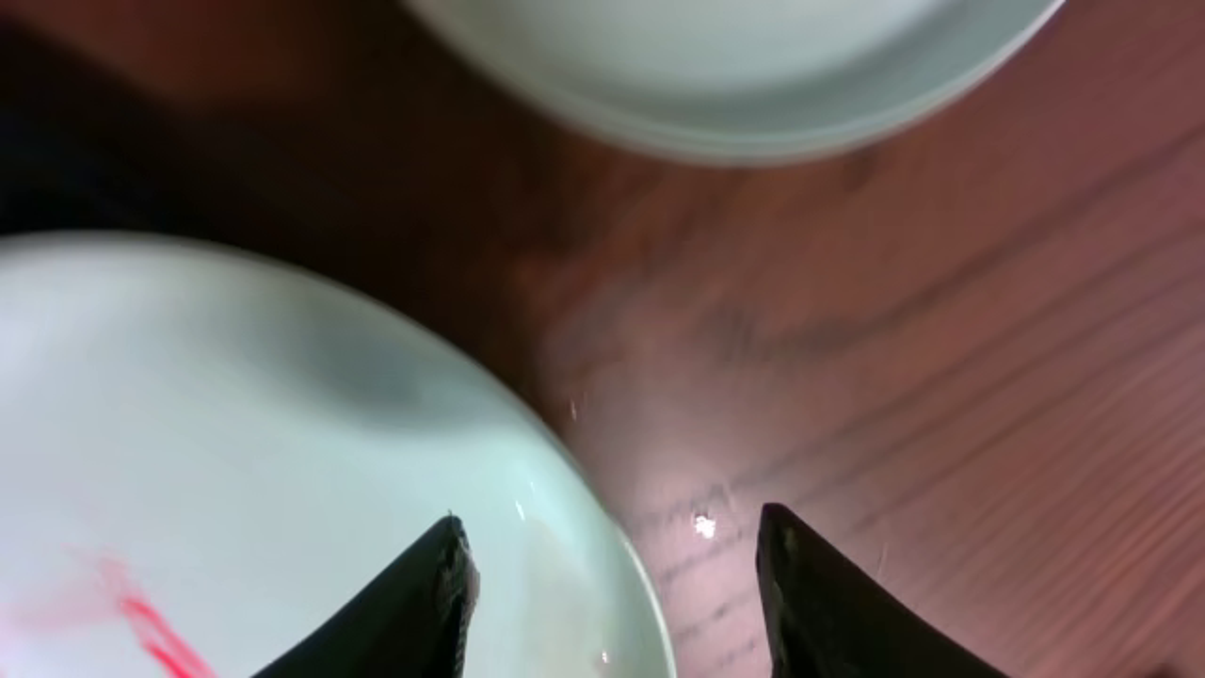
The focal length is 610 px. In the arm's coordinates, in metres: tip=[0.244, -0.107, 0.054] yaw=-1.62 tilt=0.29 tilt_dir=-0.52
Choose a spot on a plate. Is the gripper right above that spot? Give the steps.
Plate: at (708, 81)
Where the gripper would land: (563, 428)
Offset right in the image ≈ 0.035 m
Offset up in the image ≈ 0.087 m
Image right, in the arm's axes = (cos(yaw), sin(yaw)) = (cos(-1.62), sin(-1.62)) = (-0.049, -0.999)
Image up, in the arm's axes = (-sin(yaw), cos(yaw)) = (0.999, -0.049)
Move = offset right · image right + offset up · image up = 0.035 · (-0.049, -0.999) + 0.087 · (0.999, -0.049) = (0.085, -0.039) m
Goal = tip + move = (0.244, -0.107) + (0.085, -0.039) = (0.329, -0.146) m
Distance to move = √(0.085² + (-0.039)²) = 0.094 m
Lined up (within 0.02 m)? 0.094 ≥ 0.02, so no
